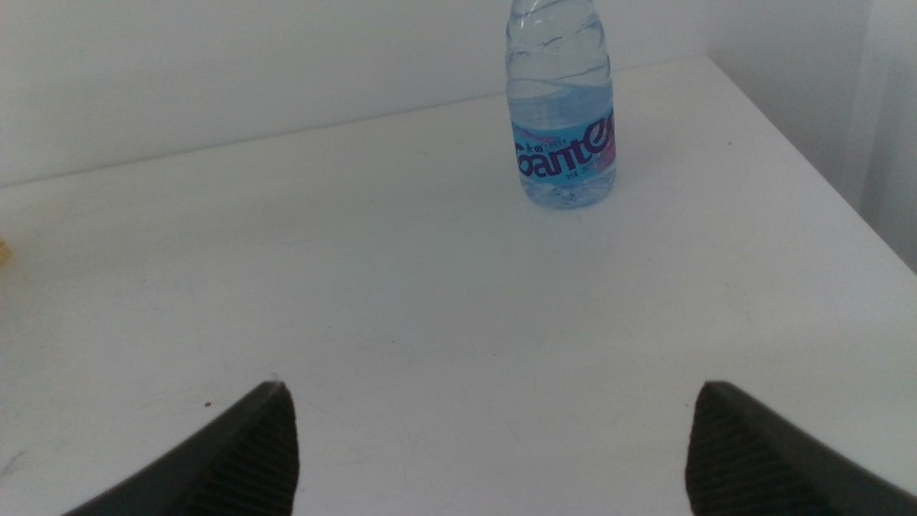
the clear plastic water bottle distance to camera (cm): 38.0
